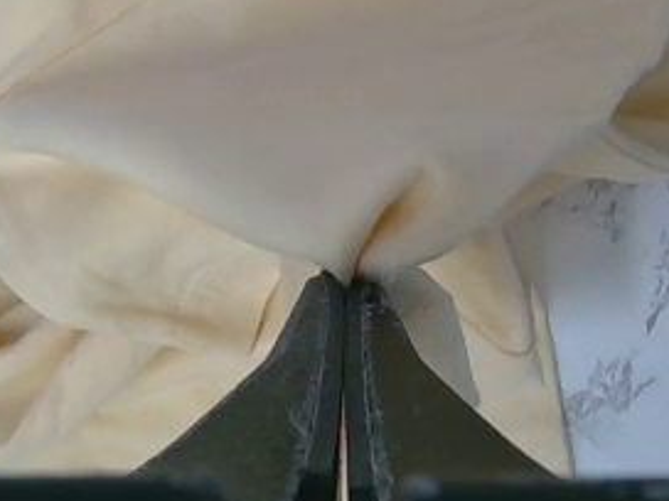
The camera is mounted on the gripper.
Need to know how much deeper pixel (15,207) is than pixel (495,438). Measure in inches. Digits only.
7.2
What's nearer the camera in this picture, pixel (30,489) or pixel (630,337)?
pixel (30,489)
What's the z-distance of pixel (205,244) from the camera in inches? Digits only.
10.1
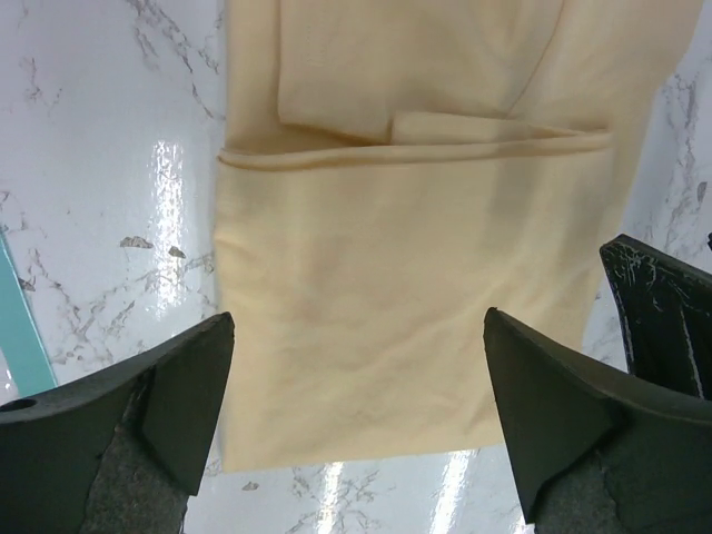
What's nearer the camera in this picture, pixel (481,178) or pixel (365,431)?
pixel (481,178)
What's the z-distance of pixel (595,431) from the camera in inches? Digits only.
3.1
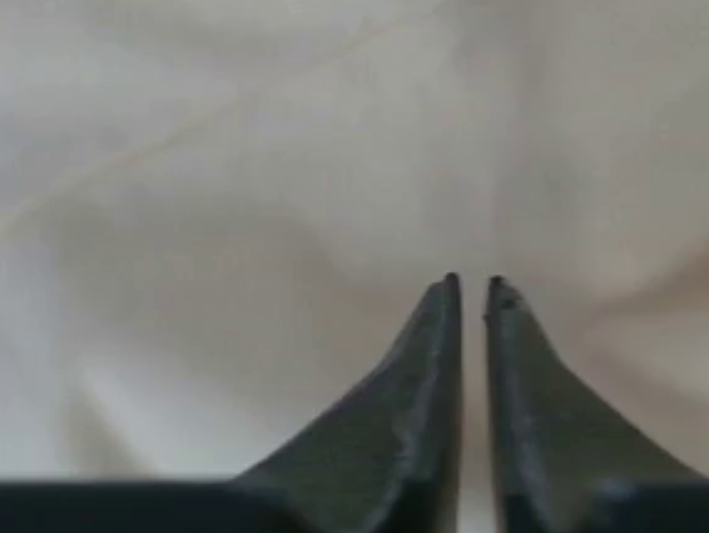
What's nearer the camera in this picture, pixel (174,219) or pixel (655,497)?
pixel (655,497)
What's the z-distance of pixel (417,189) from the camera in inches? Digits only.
7.0
